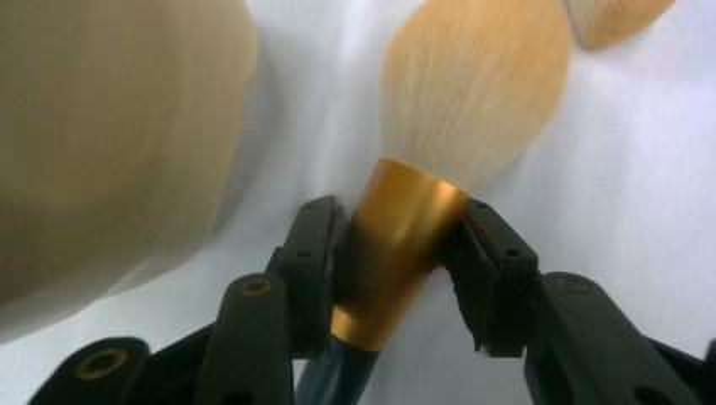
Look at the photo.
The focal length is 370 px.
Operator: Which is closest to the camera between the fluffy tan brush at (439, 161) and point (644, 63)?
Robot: fluffy tan brush at (439, 161)
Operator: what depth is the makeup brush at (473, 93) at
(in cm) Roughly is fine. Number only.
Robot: 8
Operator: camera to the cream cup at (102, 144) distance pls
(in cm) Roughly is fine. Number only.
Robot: 5
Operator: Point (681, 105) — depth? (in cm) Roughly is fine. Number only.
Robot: 11
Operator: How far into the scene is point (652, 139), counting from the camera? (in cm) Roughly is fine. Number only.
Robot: 11
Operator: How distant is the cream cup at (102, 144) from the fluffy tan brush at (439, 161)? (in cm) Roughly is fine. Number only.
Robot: 6
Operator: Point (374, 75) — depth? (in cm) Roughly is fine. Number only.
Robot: 11
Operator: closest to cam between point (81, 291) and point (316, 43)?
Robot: point (81, 291)
